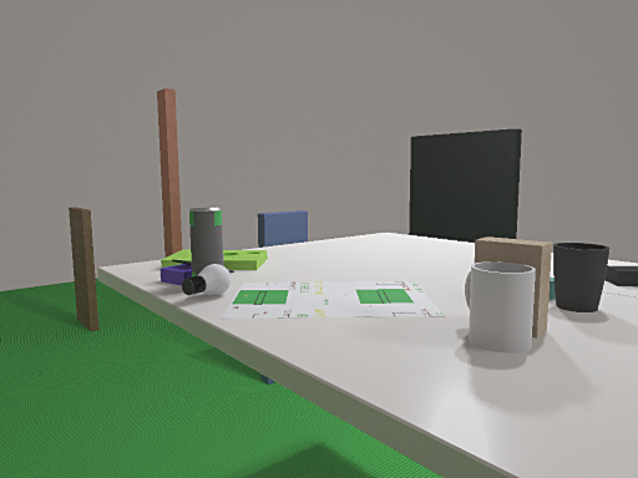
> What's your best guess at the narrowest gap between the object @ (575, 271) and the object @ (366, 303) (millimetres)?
Around 167 mm.
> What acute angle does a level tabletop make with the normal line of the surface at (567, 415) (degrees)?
Around 90°.
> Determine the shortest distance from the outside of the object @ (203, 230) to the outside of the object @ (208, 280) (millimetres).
Around 21 mm.
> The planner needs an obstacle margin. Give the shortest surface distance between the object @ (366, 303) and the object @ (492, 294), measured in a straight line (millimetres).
Around 50 mm.
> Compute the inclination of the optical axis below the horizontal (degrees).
Around 8°.
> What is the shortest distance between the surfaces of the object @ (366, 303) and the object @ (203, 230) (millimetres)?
Around 31 mm.
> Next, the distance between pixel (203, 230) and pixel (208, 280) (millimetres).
Around 99 mm.
